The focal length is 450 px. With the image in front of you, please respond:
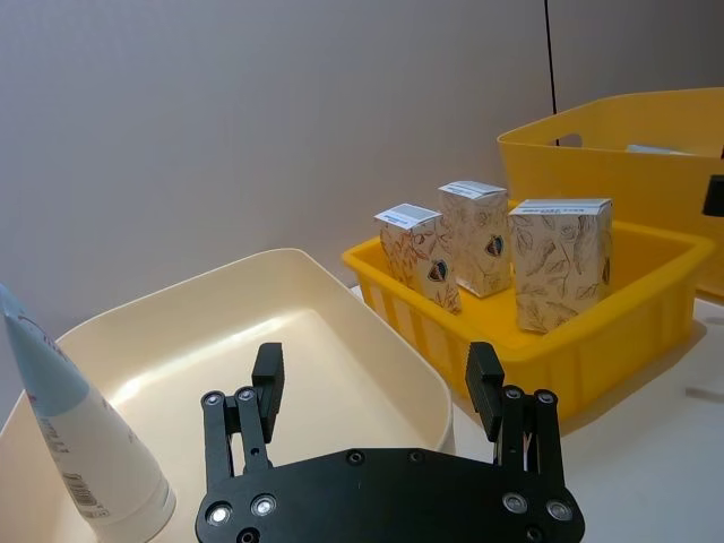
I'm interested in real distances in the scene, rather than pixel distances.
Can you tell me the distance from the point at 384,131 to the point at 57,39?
306mm

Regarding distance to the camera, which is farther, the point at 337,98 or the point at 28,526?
the point at 337,98

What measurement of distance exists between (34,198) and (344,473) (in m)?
0.405

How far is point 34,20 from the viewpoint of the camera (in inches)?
13.83

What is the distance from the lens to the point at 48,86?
36.7 centimetres

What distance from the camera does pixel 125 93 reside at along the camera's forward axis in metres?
0.390

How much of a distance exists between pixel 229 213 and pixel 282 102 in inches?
4.86

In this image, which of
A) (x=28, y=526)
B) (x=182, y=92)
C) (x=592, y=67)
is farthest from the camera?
(x=592, y=67)

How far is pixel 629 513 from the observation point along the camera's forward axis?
0.221 m

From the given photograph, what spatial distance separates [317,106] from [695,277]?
14.09 inches

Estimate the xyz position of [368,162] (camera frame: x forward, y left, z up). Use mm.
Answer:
(498, -8, 124)

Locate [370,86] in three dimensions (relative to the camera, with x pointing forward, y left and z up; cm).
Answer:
(47.2, -1.0, 19.9)

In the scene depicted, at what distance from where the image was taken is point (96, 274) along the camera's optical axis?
0.426 metres

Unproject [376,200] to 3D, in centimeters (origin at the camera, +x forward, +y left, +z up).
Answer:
(51.6, -1.8, 8.4)

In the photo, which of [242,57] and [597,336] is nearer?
[597,336]

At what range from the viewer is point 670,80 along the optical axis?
0.637 m

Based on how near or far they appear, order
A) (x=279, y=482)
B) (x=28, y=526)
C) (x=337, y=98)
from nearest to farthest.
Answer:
(x=279, y=482) → (x=28, y=526) → (x=337, y=98)

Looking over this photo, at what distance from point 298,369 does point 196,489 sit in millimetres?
127

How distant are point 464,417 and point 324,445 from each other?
0.100 metres

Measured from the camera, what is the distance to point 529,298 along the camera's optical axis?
345mm

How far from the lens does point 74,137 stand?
15.15 inches

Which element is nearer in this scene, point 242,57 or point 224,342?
point 242,57

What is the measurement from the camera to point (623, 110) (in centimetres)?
54.7
